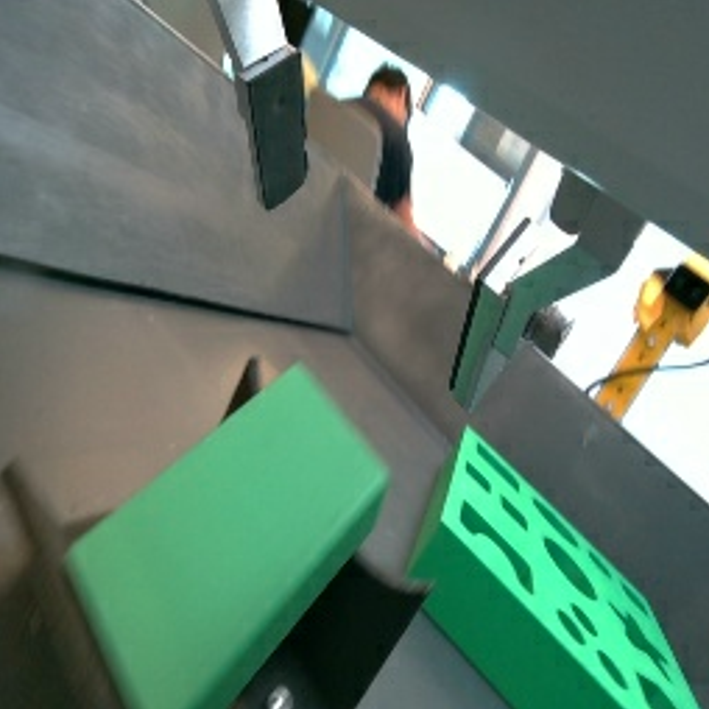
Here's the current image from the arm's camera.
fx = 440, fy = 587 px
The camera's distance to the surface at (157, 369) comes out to 306 millimeters.
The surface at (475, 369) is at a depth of 119 millimeters.
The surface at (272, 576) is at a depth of 145 millimeters.
